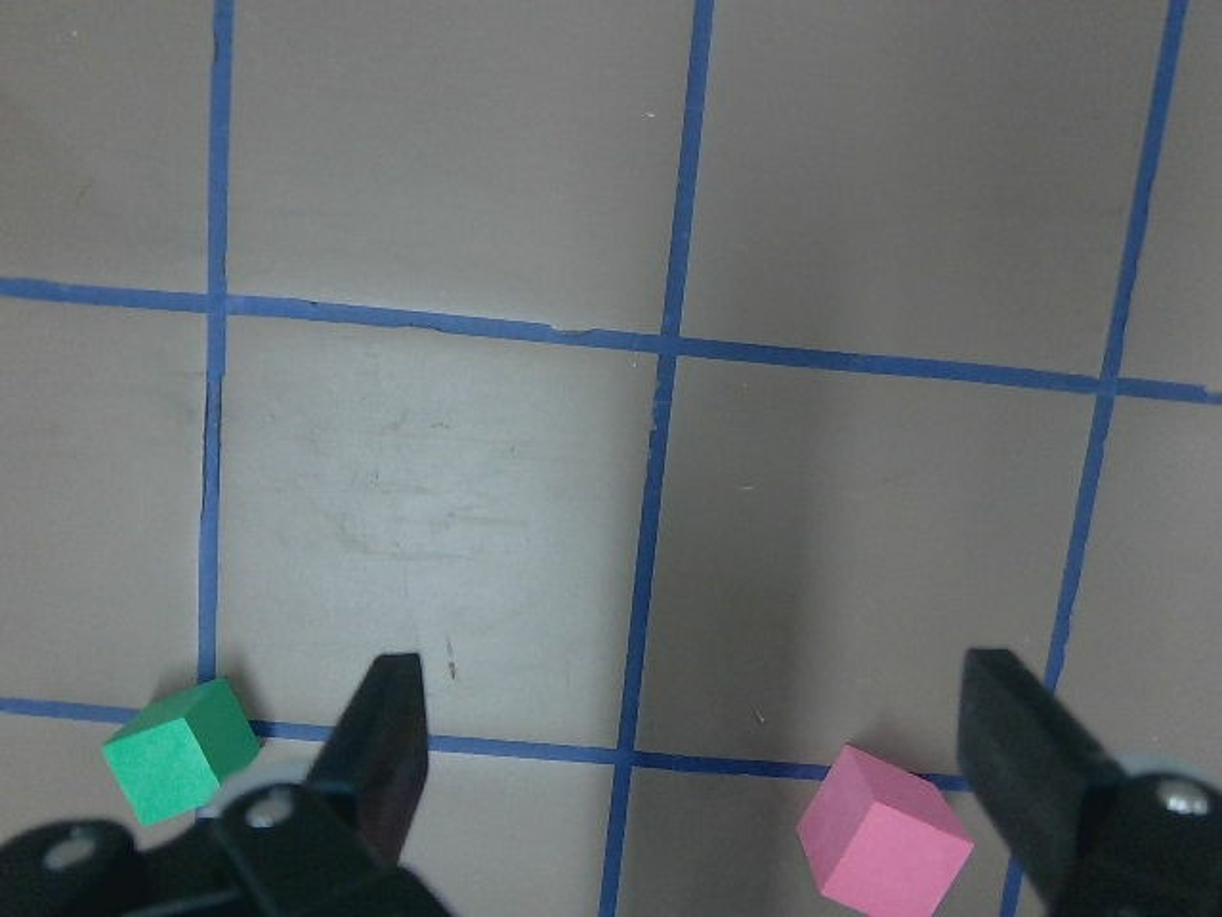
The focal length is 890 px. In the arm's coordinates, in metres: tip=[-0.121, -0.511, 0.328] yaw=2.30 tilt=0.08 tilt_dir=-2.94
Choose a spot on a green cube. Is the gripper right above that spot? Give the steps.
Green cube: pixel (188, 740)
Spot straight below the gripper: (638, 443)
Offset right in the picture ~ -0.231 m
Offset up in the picture ~ -0.143 m
Picture right, in the arm's axes = (cos(yaw), sin(yaw)) = (cos(2.30), sin(2.30)) = (-0.666, 0.746)
Picture up, in the arm's axes = (-sin(yaw), cos(yaw)) = (-0.746, -0.666)
Move = offset right * picture right + offset up * picture up = -0.231 * (-0.666, 0.746) + (-0.143) * (-0.746, -0.666) = (0.261, -0.077) m
New position = tip + move = (-0.121, -0.511) + (0.261, -0.077) = (0.140, -0.588) m
Length of the move = sqrt(0.261**2 + (-0.077)**2) = 0.272 m
Lined up (within 0.02 m)? 0.272 >= 0.02, so no
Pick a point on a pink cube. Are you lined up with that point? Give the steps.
Pink cube: pixel (884, 841)
Spot straight below the gripper: (638, 443)
Offset right in the picture ~ 0.124 m
Offset up in the picture ~ -0.205 m
Picture right, in the arm's axes = (cos(yaw), sin(yaw)) = (cos(2.30), sin(2.30)) = (-0.666, 0.746)
Picture up, in the arm's axes = (-sin(yaw), cos(yaw)) = (-0.746, -0.666)
Move = offset right * picture right + offset up * picture up = 0.124 * (-0.666, 0.746) + (-0.205) * (-0.746, -0.666) = (0.070, 0.229) m
New position = tip + move = (-0.121, -0.511) + (0.070, 0.229) = (-0.051, -0.282) m
Length of the move = sqrt(0.070**2 + 0.229**2) = 0.239 m
Lined up (within 0.02 m)? 0.239 >= 0.02, so no
